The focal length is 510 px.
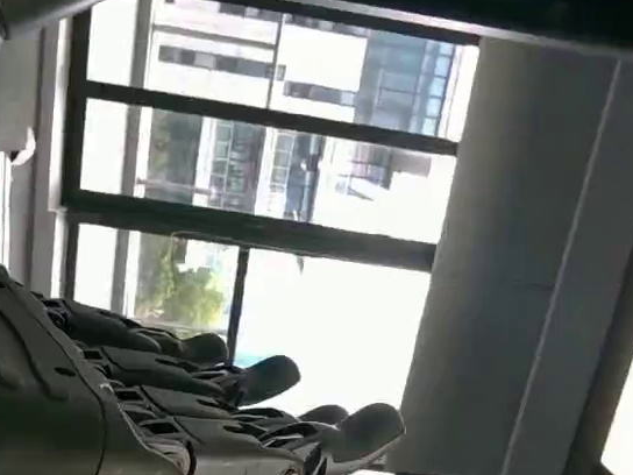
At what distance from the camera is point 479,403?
220.0cm

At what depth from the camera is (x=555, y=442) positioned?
2.205 m

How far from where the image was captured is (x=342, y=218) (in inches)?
90.56

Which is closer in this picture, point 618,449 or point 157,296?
point 618,449

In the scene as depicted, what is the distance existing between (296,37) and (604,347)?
180.7cm

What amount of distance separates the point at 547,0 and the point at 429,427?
2.132m

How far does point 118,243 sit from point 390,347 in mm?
1328

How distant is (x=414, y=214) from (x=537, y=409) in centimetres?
96.8

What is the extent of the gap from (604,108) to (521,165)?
34.7 cm

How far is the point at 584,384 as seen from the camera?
2.149m

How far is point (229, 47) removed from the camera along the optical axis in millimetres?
2154

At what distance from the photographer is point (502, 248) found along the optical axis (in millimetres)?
2060

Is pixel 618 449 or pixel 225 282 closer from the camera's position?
pixel 618 449

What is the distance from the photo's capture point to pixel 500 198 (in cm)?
201.9

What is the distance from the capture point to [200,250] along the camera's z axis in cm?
222.6

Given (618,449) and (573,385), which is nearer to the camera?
(618,449)

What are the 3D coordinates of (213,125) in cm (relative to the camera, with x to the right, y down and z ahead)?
(-45.7, -49.5, 220.4)

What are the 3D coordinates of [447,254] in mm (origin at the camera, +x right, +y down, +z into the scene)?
(519, 69, 2066)

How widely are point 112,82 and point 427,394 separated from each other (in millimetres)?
1892

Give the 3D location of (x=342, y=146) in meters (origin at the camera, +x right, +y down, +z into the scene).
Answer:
(0.110, -0.402, 2.251)

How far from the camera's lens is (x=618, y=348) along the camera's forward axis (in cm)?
207.2
